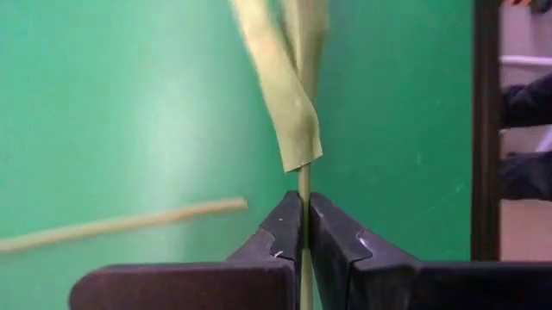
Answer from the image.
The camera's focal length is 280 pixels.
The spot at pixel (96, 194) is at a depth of 152 mm.
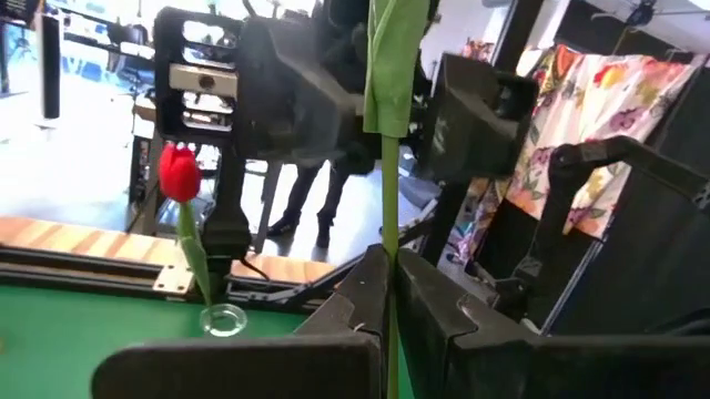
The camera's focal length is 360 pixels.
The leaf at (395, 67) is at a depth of 98 mm.
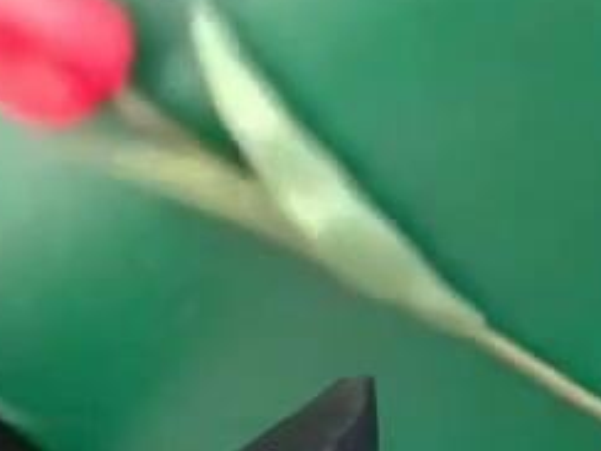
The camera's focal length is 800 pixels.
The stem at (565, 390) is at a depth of 218 mm.
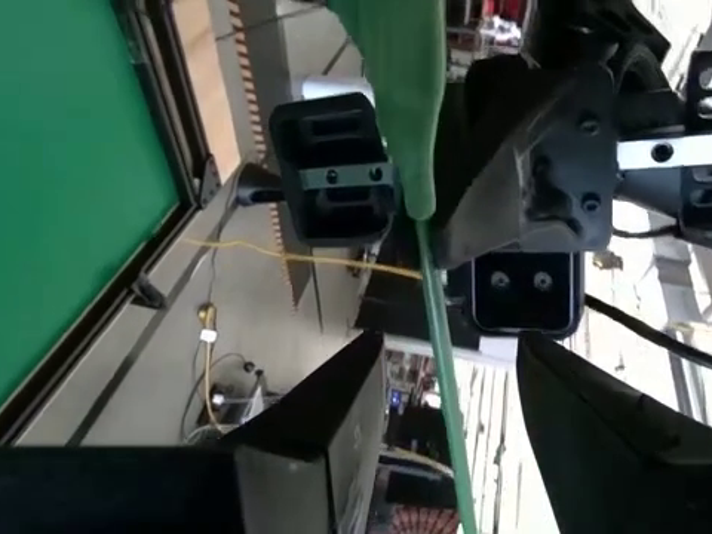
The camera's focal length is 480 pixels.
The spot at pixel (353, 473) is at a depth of 74 mm.
